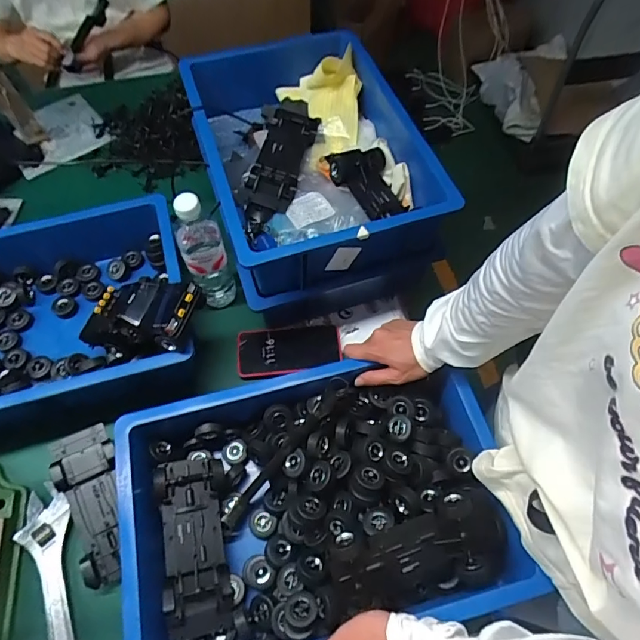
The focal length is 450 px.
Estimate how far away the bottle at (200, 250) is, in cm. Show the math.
Edge pixels: (183, 192), (222, 309)
Physical size: about 18.5 cm
Size in pixels = sqrt((222 - 183)^2 + (309 - 192)^2) = 123 px
Depth = focal length * physical size / size in pixels = 450 * 18.5 / 123 = 67.7 cm
